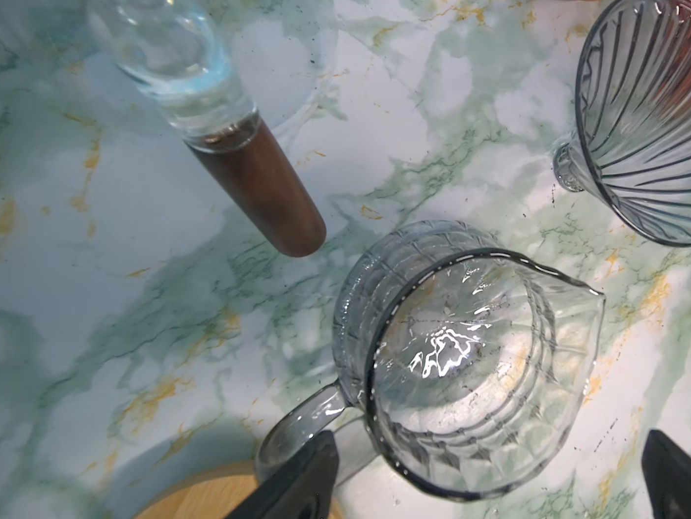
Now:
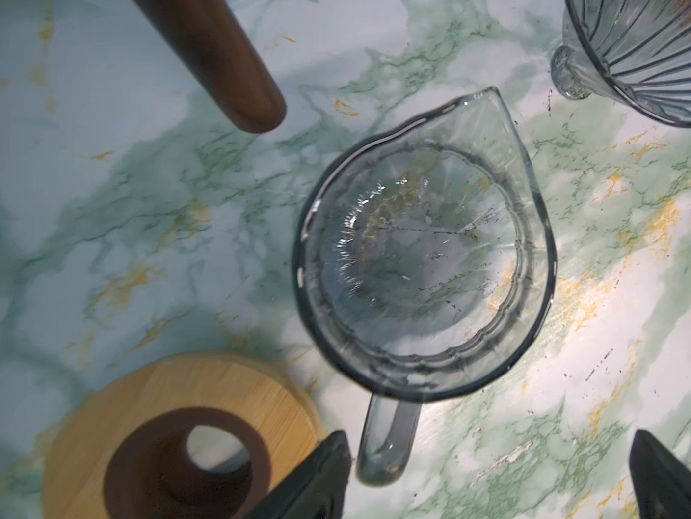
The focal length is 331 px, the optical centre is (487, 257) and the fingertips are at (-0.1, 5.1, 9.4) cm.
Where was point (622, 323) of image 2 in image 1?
[625, 393]
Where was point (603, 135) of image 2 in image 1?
[601, 221]
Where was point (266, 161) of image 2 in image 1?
[295, 267]
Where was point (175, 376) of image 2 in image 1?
[209, 497]
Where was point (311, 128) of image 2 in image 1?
[339, 232]
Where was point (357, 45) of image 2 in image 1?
[381, 155]
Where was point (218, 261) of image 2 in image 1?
[245, 366]
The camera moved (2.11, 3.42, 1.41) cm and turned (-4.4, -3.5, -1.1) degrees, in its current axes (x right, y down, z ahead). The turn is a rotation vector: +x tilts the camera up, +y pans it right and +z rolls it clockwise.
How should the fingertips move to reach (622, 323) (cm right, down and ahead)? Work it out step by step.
Match in image 1: (625, 393)
Lens distortion: small, but non-square pixels can throw off triangulation
Depth ~ 22.9 cm
Right of the camera ~ 9.3 cm
Down from the camera ~ 4.3 cm
Offset = (right, down, depth) - fingertips = (9.3, 4.3, 22.9) - (-0.1, 5.1, 9.4) = (9.4, -0.8, 13.5) cm
Between the fingers? no
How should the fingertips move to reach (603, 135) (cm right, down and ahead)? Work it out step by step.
Match in image 1: (601, 221)
Lens distortion: small, but non-square pixels can throw off triangulation
Depth ~ 21.5 cm
Right of the camera ~ 7.5 cm
Down from the camera ~ -7.3 cm
Offset = (right, down, depth) - fingertips = (7.5, -7.3, 21.5) - (-0.1, 5.1, 9.4) = (7.6, -12.4, 12.1) cm
Between the fingers? no
